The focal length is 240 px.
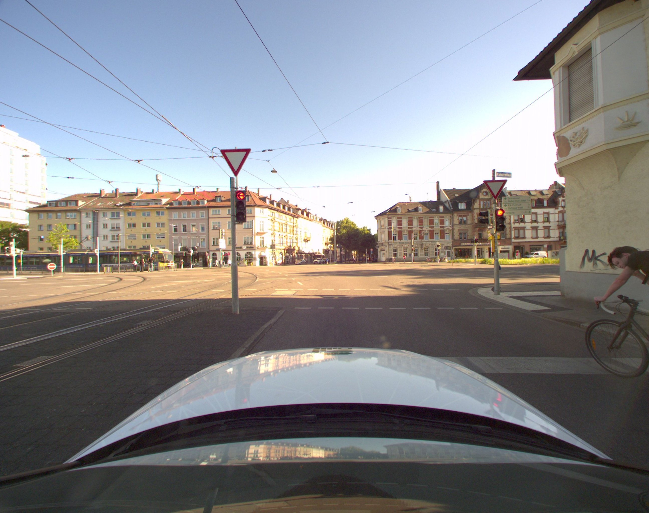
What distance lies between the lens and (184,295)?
9.62 m

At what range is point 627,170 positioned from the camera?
5945 mm

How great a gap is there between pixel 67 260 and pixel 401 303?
168 feet

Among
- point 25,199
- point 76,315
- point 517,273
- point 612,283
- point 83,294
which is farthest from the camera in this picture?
point 25,199

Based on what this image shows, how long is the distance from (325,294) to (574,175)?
27.9 feet

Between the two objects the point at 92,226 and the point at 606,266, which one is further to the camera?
the point at 92,226

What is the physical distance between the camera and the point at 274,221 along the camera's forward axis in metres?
62.8

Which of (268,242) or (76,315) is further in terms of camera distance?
(268,242)

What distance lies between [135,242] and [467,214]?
79.6m

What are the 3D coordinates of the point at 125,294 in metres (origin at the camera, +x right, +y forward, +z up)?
(-8.65, 10.34, -1.64)

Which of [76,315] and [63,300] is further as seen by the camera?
[63,300]

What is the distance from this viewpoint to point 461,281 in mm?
13499

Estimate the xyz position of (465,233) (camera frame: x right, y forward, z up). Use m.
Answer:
(32.52, 57.76, 5.02)

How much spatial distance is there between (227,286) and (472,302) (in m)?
10.8

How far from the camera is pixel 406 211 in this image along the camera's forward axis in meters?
58.2

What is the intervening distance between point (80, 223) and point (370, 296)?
7951cm

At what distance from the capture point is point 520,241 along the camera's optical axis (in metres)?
56.9

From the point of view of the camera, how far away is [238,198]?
6329 millimetres

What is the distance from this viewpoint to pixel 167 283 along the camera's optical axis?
14488 millimetres

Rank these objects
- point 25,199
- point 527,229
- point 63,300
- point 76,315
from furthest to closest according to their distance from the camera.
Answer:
point 25,199 > point 527,229 > point 63,300 > point 76,315

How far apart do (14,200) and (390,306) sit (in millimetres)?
121746

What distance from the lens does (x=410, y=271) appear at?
69.4ft

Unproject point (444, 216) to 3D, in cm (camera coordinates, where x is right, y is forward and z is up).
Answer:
(2729, 5736, 903)
